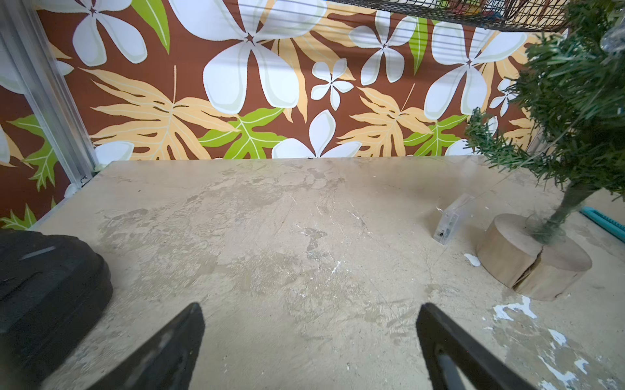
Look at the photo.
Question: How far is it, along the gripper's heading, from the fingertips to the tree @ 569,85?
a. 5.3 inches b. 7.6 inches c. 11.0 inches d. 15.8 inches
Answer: a

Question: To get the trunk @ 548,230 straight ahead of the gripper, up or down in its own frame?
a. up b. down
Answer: b

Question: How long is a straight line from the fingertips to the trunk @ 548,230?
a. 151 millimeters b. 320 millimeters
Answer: b

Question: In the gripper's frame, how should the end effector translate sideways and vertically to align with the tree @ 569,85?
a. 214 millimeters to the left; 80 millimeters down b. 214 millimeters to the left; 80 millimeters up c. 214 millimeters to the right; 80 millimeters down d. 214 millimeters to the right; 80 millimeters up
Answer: d

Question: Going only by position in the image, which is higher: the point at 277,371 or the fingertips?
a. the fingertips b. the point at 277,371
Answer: a

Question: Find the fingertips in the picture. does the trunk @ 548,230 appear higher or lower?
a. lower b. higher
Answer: b

